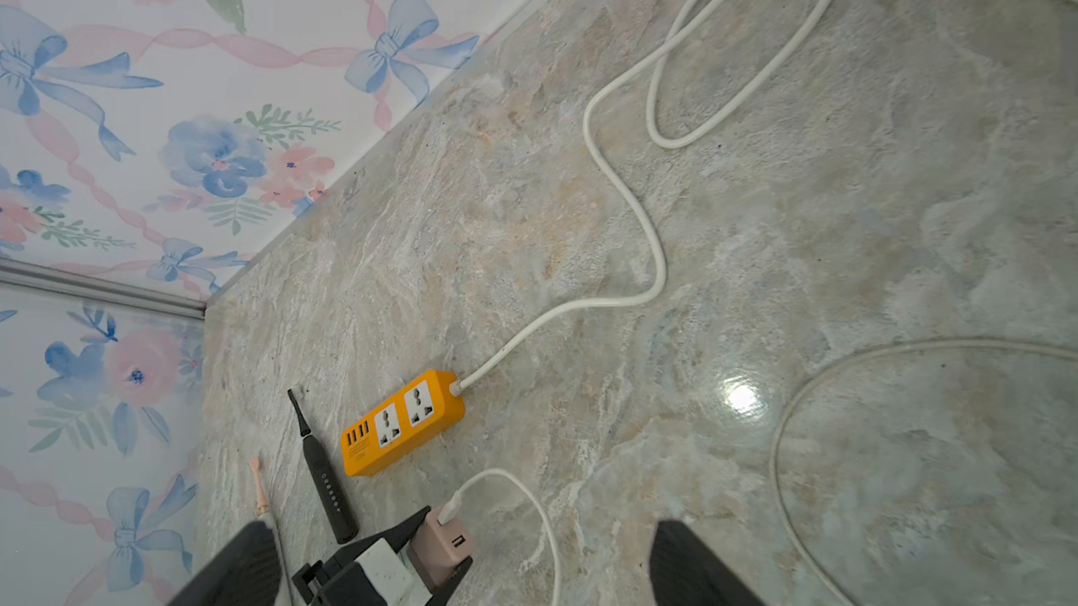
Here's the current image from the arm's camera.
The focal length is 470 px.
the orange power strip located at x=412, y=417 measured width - 5.6 centimetres
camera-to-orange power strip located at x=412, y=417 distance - 48.0 centimetres
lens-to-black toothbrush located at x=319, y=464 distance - 57.8 centimetres
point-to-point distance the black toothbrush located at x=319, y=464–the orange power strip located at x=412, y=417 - 17.9 centimetres
